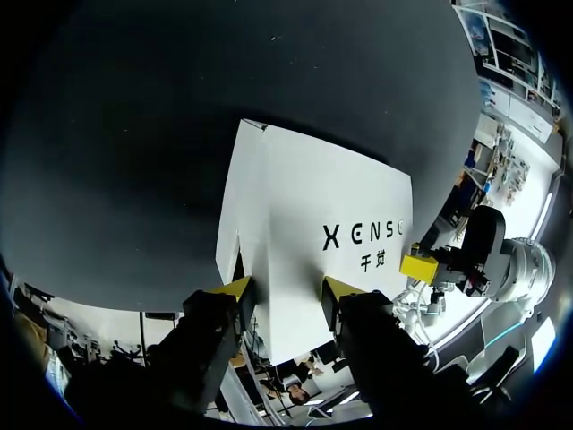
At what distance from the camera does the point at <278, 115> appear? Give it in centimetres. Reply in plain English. The point at <278, 115> sits 13.1 cm from the camera.
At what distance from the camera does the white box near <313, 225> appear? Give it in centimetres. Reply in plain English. The white box near <313, 225> sits 12.0 cm from the camera.
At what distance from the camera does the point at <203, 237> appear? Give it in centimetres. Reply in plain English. The point at <203, 237> sits 16.5 cm from the camera.
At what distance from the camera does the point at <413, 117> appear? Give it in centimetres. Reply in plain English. The point at <413, 117> sits 19.4 cm from the camera.
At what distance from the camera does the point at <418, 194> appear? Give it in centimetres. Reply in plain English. The point at <418, 194> sits 32.7 cm from the camera.
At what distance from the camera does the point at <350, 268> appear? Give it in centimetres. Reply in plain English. The point at <350, 268> sits 14.8 cm from the camera.
